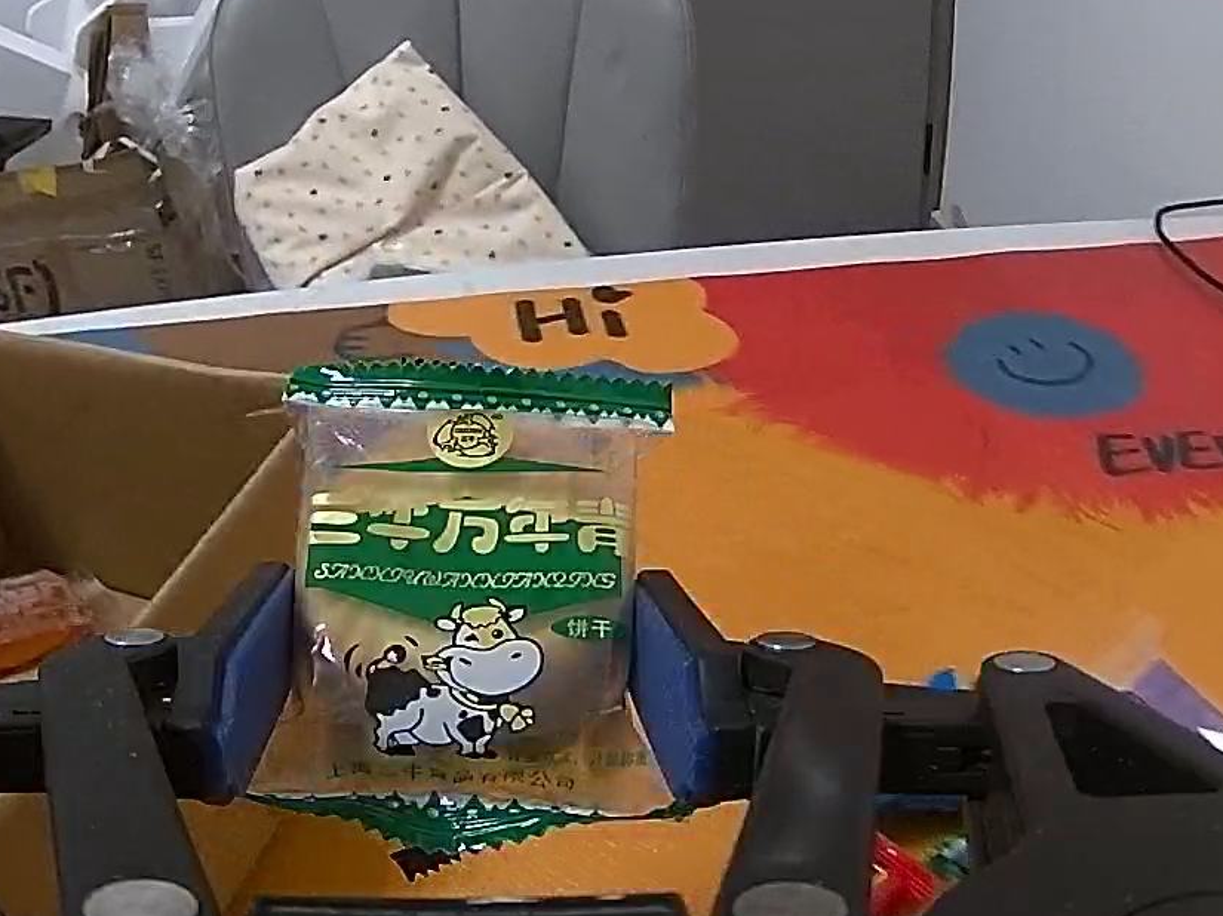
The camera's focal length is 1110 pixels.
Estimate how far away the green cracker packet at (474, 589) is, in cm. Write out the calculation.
Actual size ≈ 4.3 cm
Edges: (293, 580), (632, 598)
Apparent size = sqrt((632 - 293)^2 + (598 - 580)^2) = 339 px
Depth = focal length * actual size / apparent size = 1110 * 4.3 / 339 = 14.1 cm
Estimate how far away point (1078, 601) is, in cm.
32.9
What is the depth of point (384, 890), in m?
0.266
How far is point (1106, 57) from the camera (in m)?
1.342
